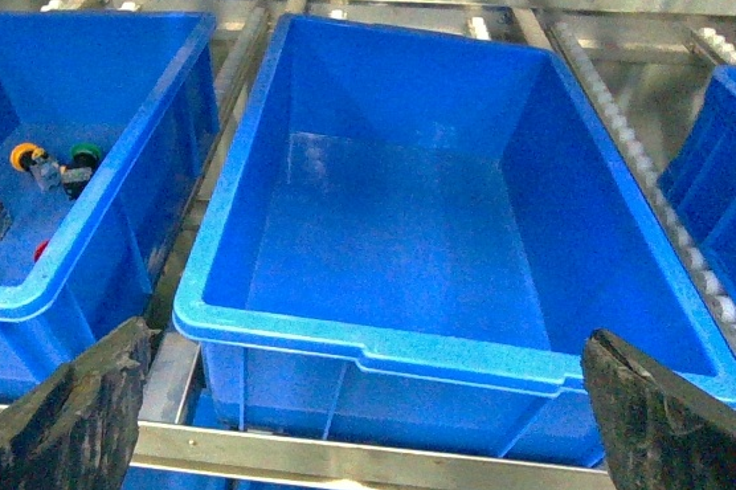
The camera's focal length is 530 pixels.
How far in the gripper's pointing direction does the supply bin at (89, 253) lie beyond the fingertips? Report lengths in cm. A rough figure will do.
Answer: 25 centimetres
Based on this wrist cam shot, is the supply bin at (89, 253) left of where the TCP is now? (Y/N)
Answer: Y
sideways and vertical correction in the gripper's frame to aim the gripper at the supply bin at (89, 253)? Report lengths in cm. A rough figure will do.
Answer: 17 centimetres to the left / 14 centimetres down
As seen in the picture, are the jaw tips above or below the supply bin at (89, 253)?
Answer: below
